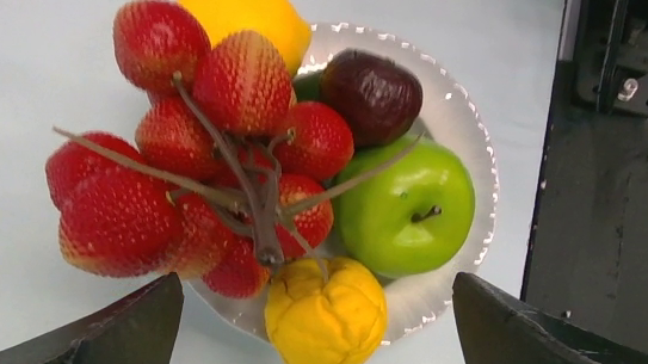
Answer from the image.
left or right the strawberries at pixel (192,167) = Left
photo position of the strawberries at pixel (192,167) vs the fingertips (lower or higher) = Higher
